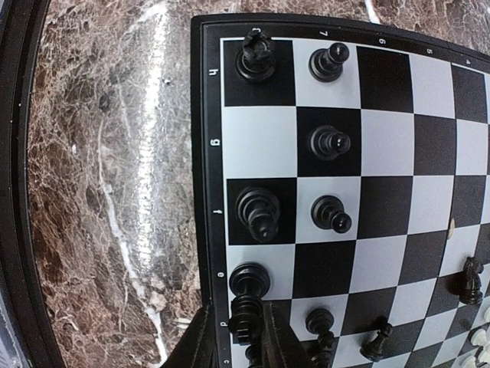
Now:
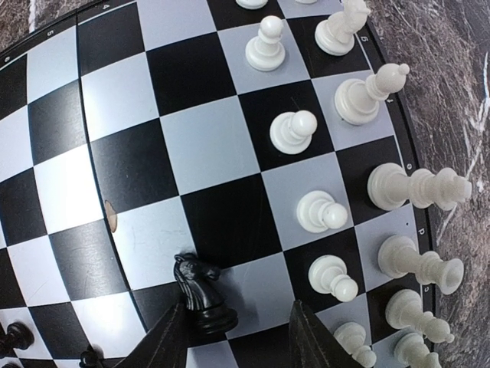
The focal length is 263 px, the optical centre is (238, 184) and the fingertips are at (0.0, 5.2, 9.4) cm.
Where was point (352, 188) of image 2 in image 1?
out of view
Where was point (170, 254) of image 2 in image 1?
[465, 256]
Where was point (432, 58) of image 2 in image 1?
out of view
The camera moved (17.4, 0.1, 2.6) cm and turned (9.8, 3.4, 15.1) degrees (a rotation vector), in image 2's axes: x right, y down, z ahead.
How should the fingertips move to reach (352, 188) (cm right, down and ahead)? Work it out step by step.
Match in image 1: out of view, so can't triangulate
Depth by eye ≈ 10.0 cm
Right of the camera ≈ 4.6 cm
Down from the camera ≈ 0.1 cm
Offset = (right, down, depth) − fingertips = (4.6, 0.1, 10.0) − (0.0, 5.2, 9.4) = (4.6, -5.1, 0.6) cm
Would closing now pinch that exact spot? no
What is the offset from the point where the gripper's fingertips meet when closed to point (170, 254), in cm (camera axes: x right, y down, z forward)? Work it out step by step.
Match in image 1: (465, 256)
Lens distortion: too large to triangulate
Depth by eye ≈ 9.7 cm
Right of the camera ≈ -2.6 cm
Down from the camera ≈ 2.7 cm
Offset = (right, down, depth) − fingertips = (-2.6, 2.7, 9.7) − (0.0, 5.2, 9.4) = (-2.6, -2.5, 0.3) cm
Would closing now pinch that exact spot? no
